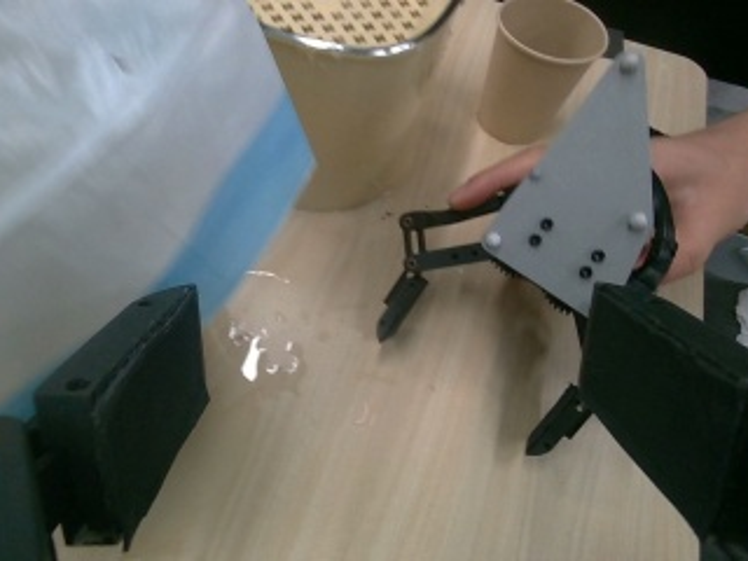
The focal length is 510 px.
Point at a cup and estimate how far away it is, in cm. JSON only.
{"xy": [552, 38], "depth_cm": 36.6}
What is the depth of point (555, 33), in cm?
36.4
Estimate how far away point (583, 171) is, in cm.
18.5
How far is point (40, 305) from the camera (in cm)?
8.2
